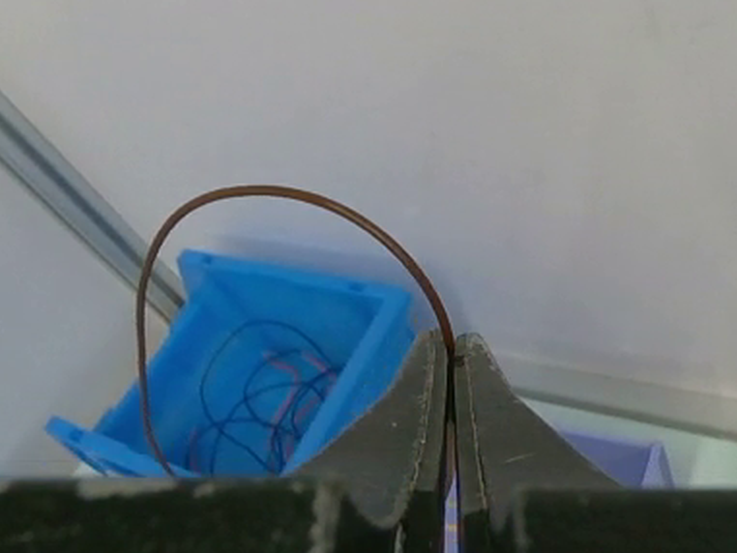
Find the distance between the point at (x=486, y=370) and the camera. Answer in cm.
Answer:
12.0 centimetres
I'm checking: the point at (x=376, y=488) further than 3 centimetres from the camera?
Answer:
Yes
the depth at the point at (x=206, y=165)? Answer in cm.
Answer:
50.8 centimetres
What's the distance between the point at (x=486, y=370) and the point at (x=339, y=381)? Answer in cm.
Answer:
30.2 centimetres
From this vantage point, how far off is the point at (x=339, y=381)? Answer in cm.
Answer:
41.7 centimetres
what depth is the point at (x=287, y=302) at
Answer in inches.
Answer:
20.7 inches
